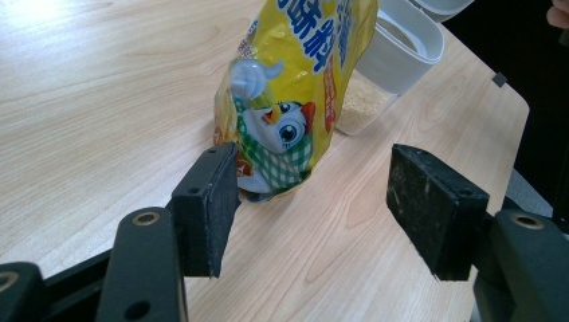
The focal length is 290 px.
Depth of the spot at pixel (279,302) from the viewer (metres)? It's roughly 0.189 m from the lens.
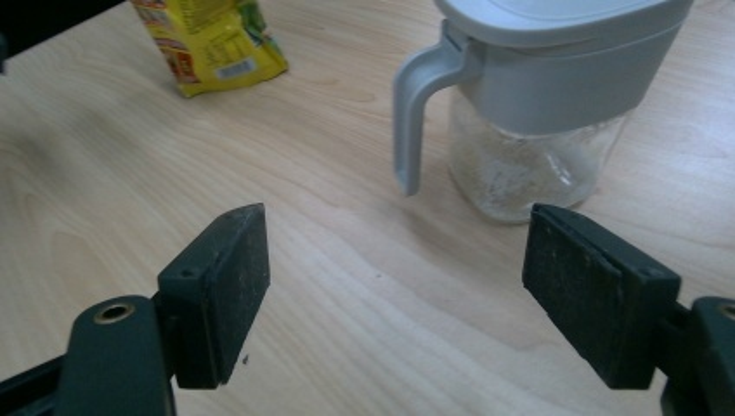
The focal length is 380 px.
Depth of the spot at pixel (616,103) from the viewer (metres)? It's roughly 0.152 m from the lens.
